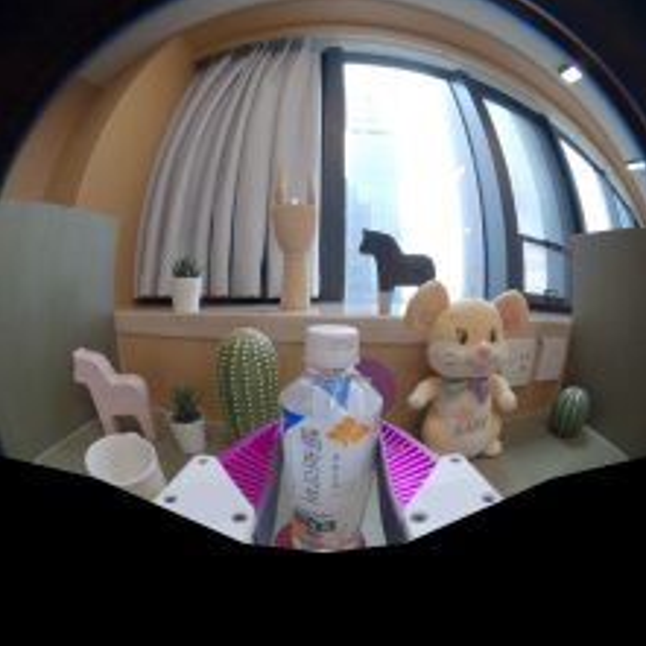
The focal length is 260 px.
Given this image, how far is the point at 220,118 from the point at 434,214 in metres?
0.94

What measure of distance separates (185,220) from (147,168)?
410 mm

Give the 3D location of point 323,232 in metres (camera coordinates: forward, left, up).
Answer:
(0.839, 0.000, 0.310)

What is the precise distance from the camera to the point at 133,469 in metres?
0.18

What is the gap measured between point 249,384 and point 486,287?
1119 millimetres

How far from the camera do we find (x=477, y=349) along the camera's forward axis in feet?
0.87

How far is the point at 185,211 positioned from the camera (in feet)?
2.04

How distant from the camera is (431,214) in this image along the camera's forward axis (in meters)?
0.96

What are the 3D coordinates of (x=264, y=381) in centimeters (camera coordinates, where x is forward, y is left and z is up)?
(31.5, 7.5, -7.5)

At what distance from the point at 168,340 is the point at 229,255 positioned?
33.5cm

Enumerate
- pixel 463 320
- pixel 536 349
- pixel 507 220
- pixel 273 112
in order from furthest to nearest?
pixel 507 220 → pixel 273 112 → pixel 536 349 → pixel 463 320

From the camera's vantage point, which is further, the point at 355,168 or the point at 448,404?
the point at 355,168

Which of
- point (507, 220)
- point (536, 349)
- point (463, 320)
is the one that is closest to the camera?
point (463, 320)

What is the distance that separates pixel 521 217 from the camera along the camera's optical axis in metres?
0.86

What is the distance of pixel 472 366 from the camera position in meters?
0.27

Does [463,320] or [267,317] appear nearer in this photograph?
[463,320]

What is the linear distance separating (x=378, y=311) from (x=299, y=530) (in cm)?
35.4

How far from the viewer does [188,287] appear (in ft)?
1.32

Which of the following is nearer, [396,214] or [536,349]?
[536,349]

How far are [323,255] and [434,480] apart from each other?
821 millimetres

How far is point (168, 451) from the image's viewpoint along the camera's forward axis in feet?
0.99

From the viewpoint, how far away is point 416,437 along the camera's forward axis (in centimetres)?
38.2

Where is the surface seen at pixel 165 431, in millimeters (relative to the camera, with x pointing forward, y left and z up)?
(355, 277, -190)
